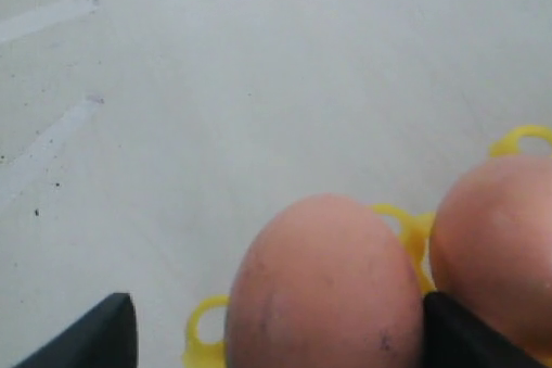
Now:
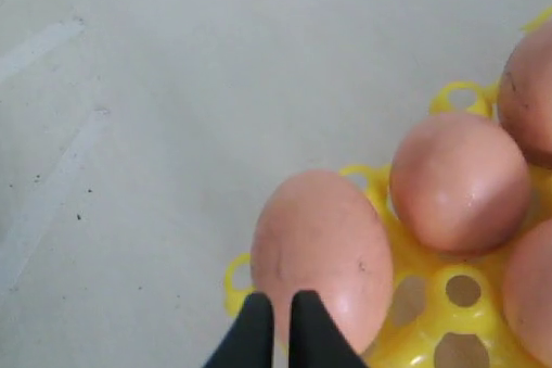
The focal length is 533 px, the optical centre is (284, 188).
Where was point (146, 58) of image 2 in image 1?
[158, 50]
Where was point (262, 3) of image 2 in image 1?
[298, 15]
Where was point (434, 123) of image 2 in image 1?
[506, 163]
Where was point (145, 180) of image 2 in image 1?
[125, 184]
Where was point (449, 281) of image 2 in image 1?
out of view
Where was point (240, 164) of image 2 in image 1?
[239, 184]
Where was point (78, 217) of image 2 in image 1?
[36, 213]
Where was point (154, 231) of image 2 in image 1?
[121, 245]
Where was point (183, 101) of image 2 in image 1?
[189, 103]
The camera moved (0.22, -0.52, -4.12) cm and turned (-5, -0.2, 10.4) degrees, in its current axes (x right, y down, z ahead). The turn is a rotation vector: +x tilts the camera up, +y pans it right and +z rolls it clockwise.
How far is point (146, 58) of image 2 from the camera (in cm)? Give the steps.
Same point in image 1: (158, 50)
Lens distortion: small
Without the rotation = (158, 50) rotated by (5, 0.2, -10.4) degrees = (129, 25)
Parallax in y = 25 - 58 = -33 px
Pixels from centre = 25 - 188 = -163 px
Depth = (focal length * move down - pixels from centre * move ahead) / parallax = (533 * (-0.52) - (-163) * (-4.12)) / (-33) = (-277.16 - 671.56) / (-33) = -948.72 / (-33) = 28.7 cm
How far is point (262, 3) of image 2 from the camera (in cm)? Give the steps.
Same point in image 1: (298, 15)
Lens distortion: small
Without the rotation = (298, 15) rotated by (5, 0.2, -10.4) degrees = (264, -38)
Parallax in y = -38 - 3 = -41 px
Pixels from centre = -38 - 188 = -226 px
Depth = (focal length * move down - pixels from centre * move ahead) / parallax = (533 * (-0.52) - (-226) * (-4.12)) / (-41) = (-277.16 - 931.12) / (-41) = -1208.28 / (-41) = 29.5 cm
